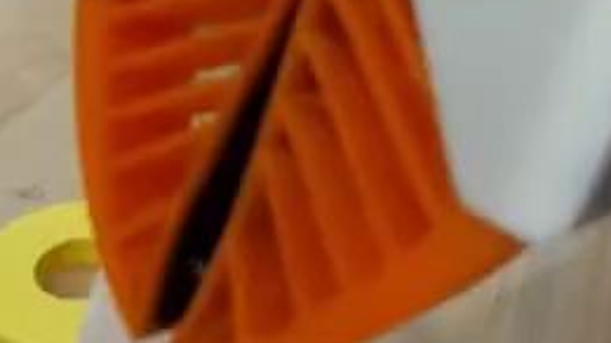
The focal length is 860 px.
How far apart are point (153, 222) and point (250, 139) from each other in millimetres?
22

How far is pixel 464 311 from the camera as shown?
1.271 ft

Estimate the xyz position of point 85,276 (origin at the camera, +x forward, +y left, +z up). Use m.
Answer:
(0.384, 0.097, -0.046)

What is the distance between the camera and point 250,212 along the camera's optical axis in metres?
0.125

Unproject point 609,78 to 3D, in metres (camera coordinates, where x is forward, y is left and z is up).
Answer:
(0.087, -0.031, 0.010)

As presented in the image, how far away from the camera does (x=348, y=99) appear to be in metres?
0.111

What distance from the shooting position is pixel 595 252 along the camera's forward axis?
425 mm

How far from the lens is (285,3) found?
0.383 feet

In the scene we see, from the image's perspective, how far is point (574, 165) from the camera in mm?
91

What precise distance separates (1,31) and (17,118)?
4.03 inches

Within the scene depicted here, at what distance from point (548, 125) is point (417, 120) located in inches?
0.73

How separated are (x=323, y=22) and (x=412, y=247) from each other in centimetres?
3.2

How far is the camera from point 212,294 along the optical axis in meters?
0.130

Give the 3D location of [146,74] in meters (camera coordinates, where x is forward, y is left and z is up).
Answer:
(0.131, 0.024, 0.015)

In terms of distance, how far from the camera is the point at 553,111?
0.296 ft

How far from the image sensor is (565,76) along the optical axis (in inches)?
3.50
